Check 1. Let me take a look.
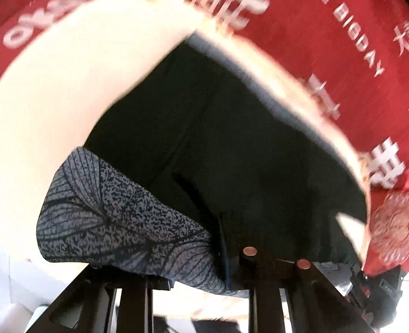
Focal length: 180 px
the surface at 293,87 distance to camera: 364 mm.
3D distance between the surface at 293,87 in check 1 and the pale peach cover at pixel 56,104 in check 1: 462 mm.
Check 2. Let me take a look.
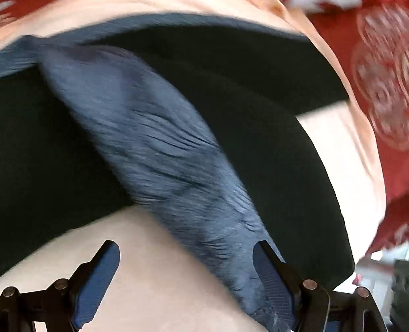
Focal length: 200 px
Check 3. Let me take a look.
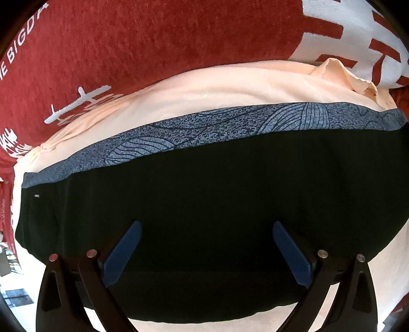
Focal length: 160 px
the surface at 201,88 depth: 162 mm.
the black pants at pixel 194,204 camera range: 124 mm.
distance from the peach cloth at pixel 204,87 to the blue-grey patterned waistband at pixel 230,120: 59 mm.
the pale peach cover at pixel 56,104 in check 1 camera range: 142 mm.
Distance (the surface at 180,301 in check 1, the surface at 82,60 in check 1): 346 mm.
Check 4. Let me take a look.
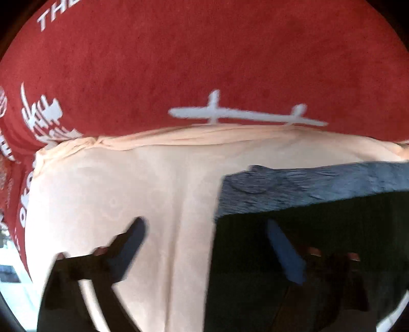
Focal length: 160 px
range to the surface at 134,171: 201 mm.
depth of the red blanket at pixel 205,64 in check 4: 95 mm.
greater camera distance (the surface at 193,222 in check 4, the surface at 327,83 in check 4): The surface at 193,222 in check 4.
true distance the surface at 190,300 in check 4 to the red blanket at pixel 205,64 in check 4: 226 mm.
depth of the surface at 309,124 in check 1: 363 mm.
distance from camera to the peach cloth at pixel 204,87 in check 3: 161 mm.
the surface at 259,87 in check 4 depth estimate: 102 mm.
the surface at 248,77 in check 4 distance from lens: 98 mm.
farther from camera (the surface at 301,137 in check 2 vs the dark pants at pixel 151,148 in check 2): The surface at 301,137 in check 2.
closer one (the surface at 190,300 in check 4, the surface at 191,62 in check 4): The surface at 191,62 in check 4.
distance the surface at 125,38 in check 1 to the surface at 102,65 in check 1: 69 mm.
